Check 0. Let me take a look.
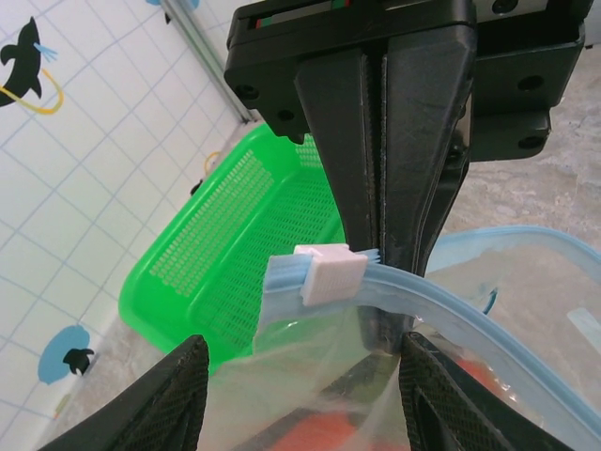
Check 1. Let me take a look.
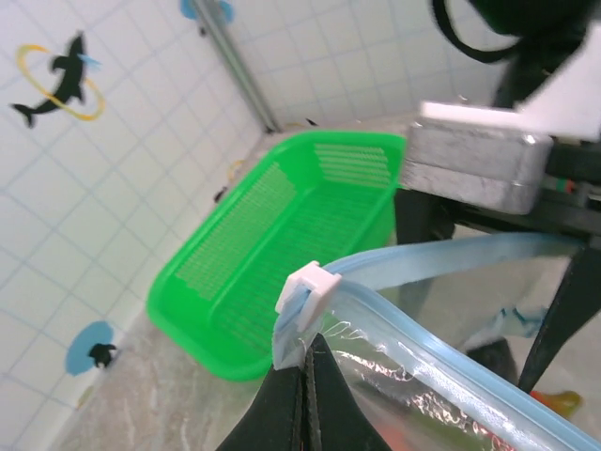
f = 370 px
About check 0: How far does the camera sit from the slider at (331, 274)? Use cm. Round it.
8 centimeters
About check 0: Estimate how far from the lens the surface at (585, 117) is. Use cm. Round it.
45 centimeters
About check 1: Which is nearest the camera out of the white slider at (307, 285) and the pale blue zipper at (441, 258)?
the white slider
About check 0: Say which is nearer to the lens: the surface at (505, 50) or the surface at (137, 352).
the surface at (505, 50)
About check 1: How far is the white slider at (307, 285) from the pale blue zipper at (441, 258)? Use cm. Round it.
7 centimeters
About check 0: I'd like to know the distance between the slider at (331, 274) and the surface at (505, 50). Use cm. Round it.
8 centimeters
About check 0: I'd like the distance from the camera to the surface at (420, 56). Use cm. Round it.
9 centimeters
